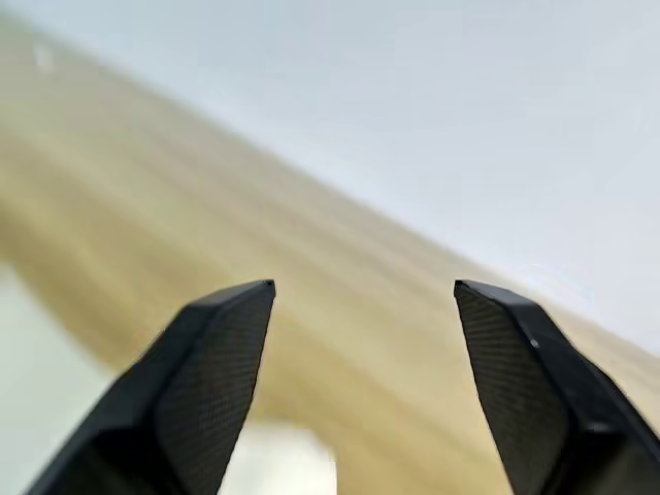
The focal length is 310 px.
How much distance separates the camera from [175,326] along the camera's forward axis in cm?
6.6

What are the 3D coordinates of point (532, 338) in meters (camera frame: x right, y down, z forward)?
(0.039, 0.015, 0.062)

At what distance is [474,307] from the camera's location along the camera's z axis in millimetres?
86

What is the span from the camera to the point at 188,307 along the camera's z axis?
70mm

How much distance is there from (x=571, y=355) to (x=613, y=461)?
0.018 metres

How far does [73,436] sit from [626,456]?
0.085m

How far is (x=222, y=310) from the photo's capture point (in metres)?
0.070

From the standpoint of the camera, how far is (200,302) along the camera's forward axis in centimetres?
7.2

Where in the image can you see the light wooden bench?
(339, 309)

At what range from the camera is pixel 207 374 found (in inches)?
2.59

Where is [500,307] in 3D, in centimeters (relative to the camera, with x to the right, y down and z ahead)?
(3.8, 1.0, 7.1)

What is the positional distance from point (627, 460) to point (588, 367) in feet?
0.054

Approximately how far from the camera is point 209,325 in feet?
0.215

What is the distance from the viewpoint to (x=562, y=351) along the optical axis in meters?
0.060
